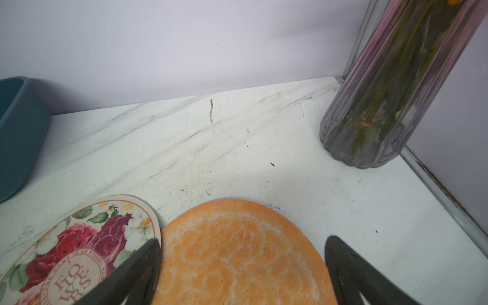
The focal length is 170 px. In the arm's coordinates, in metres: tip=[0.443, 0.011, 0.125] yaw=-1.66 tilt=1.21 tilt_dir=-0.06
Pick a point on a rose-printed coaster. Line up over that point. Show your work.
Rose-printed coaster: at (79, 253)
Where the gripper would land: (249, 279)
Gap right in the picture ≈ -0.199 m
Gap up in the picture ≈ 0.022 m
Picture right, in the arm's axes = (cos(yaw), sin(yaw)) = (cos(-1.66), sin(-1.66)) = (-0.089, -0.996)
Picture up, in the arm's axes = (-sin(yaw), cos(yaw)) = (0.996, -0.089)
Move = gap right × picture right + gap up × picture up = -0.199 × (-0.089, -0.996) + 0.022 × (0.996, -0.089) = (0.040, 0.196) m
Target = tip + move = (0.443, 0.011) + (0.040, 0.196) = (0.483, 0.207) m
Distance to move = √(0.040² + 0.196²) = 0.200 m
Lined up before the move (within 0.02 m)? 0.200 ≥ 0.02, so no
